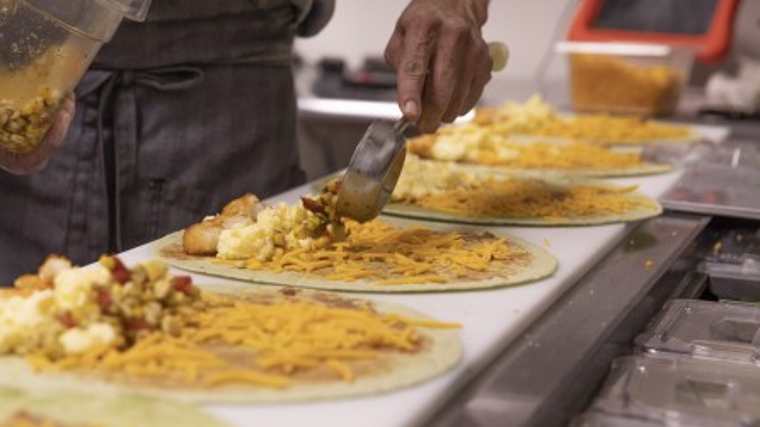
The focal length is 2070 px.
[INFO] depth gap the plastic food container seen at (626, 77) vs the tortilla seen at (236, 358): 1.18 metres.
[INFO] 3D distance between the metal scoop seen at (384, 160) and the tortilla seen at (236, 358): 0.33 metres.
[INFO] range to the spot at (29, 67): 1.41 metres.
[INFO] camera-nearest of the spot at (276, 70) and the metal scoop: The metal scoop.
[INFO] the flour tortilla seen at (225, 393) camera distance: 1.18 metres.
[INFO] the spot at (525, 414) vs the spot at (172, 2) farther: The spot at (172, 2).
